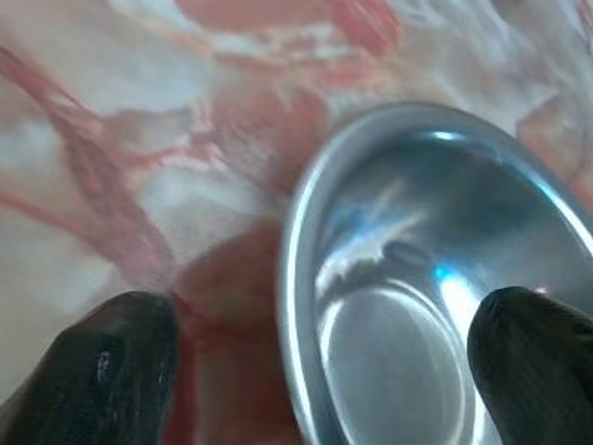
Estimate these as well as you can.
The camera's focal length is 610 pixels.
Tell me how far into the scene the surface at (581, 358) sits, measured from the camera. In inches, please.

2.9

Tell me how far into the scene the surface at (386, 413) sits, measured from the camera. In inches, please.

6.3

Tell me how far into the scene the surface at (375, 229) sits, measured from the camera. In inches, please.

6.5

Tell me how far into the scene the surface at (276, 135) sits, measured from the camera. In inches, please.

7.2

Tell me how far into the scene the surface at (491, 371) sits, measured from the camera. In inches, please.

3.8

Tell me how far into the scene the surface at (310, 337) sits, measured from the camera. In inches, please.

4.2

